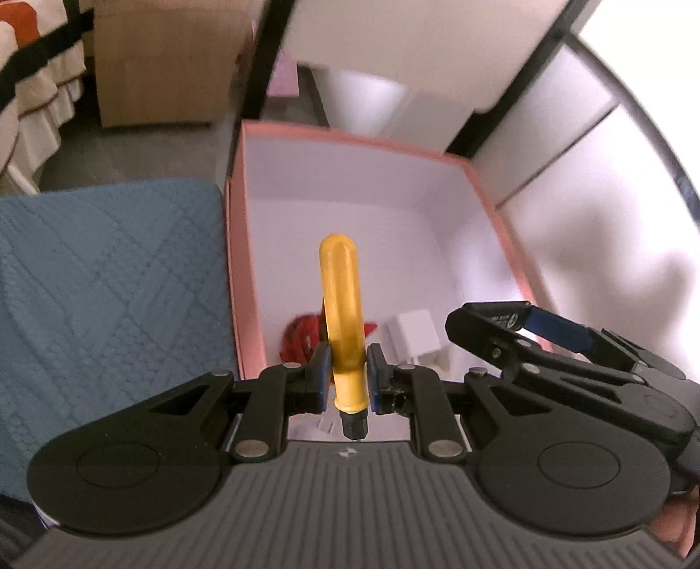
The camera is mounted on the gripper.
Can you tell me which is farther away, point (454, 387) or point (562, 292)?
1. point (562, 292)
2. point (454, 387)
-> 1.
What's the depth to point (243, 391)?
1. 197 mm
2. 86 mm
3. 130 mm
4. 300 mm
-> 2.
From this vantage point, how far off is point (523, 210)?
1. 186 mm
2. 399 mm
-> 2.
